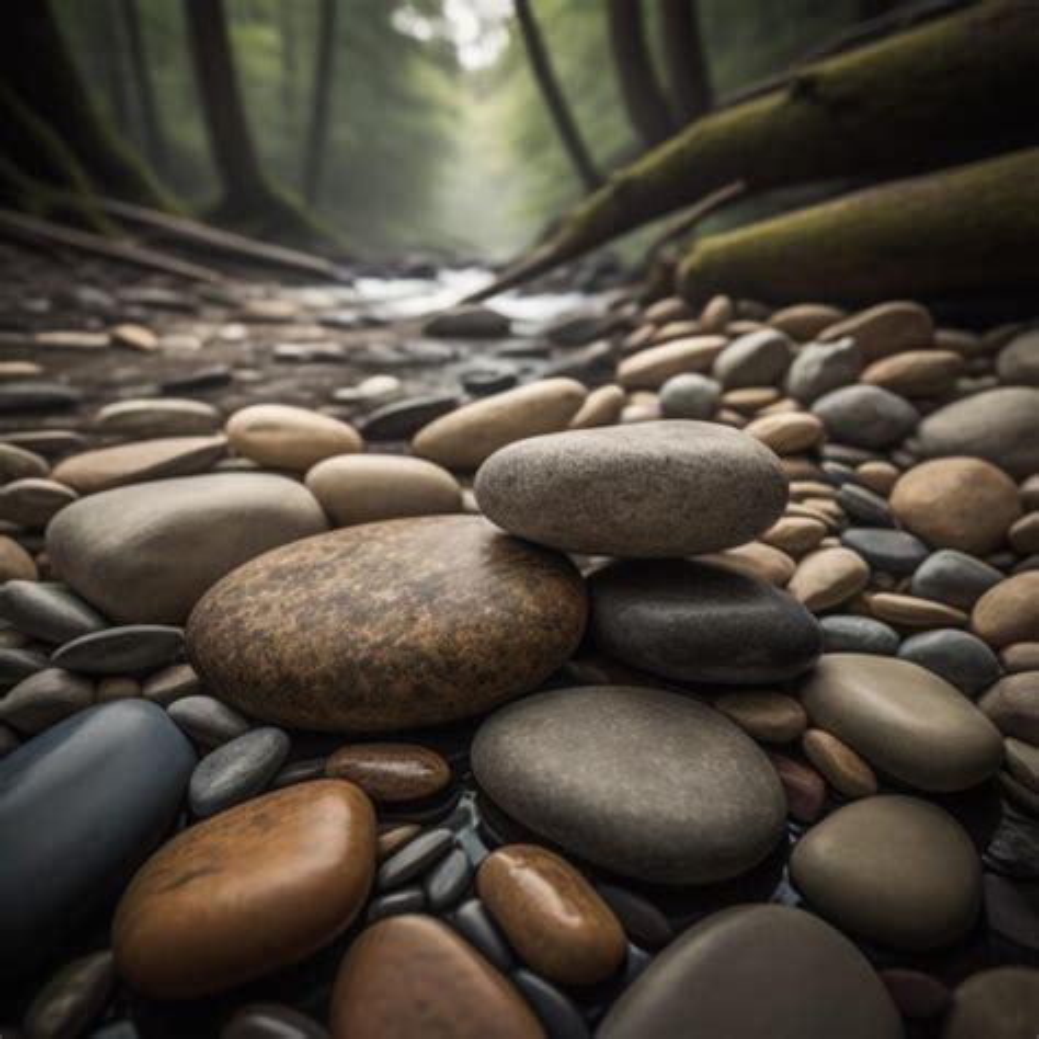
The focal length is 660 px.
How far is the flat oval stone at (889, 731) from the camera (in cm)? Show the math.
Edge pixels: (816, 663), (993, 776)
Real size ≈ 7.5 cm
Size in the image = √((993 - 816)² + (776 - 663)²) = 210 px
Distance = focal length · real size / size in the image = 660 · 7.5 / 210 = 23.6 cm
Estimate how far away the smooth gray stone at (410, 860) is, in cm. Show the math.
Edge pixels: (377, 887), (453, 832)
Real size ≈ 2.9 cm
Size in the image = √((453 - 377)² + (887 - 832)²) = 94 px
Distance = focal length · real size / size in the image = 660 · 2.9 / 94 = 20.4 cm
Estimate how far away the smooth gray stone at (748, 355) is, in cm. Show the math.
Edge pixels: (715, 359), (792, 359)
Real size ≈ 5.5 cm
Size in the image = 792 - 715 = 77 px
Distance = focal length · real size / size in the image = 660 · 5.5 / 77 = 47.1 cm
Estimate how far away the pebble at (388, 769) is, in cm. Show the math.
Edge pixels: (324, 772), (451, 772)
Real size ≈ 4.4 cm
Size in the image = 451 - 324 = 127 px
Distance = focal length · real size / size in the image = 660 · 4.4 / 127 = 22.9 cm
